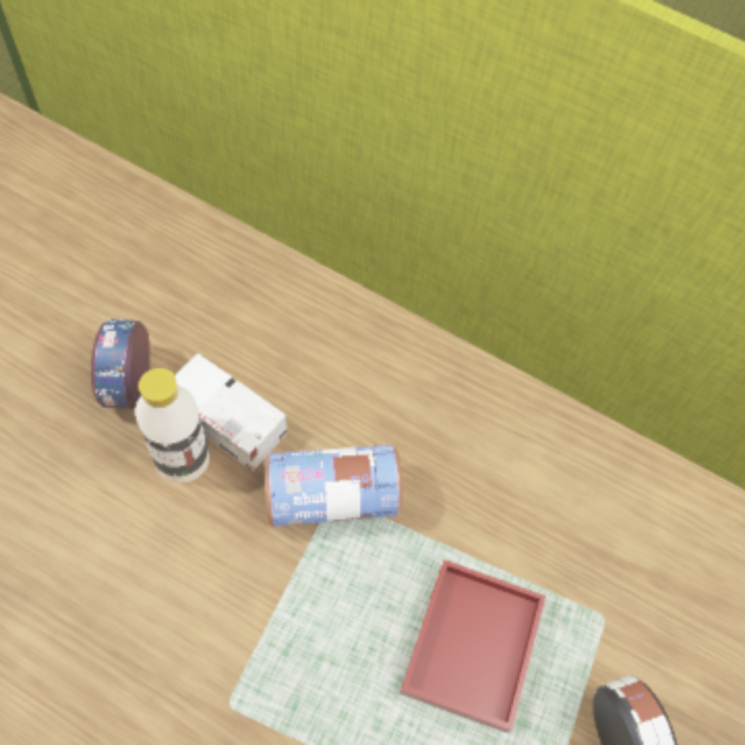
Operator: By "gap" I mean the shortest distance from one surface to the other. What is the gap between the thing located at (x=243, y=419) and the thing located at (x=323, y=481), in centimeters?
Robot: 1.3
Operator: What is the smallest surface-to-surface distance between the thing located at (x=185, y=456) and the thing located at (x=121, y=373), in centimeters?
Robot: 3.3
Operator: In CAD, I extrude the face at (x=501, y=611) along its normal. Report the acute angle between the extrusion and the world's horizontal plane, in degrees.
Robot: 90
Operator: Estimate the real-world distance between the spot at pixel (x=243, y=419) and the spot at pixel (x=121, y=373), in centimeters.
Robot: 11.7
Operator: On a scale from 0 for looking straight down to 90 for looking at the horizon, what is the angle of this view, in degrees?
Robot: 30
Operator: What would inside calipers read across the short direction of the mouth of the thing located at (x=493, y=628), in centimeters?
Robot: 8.9
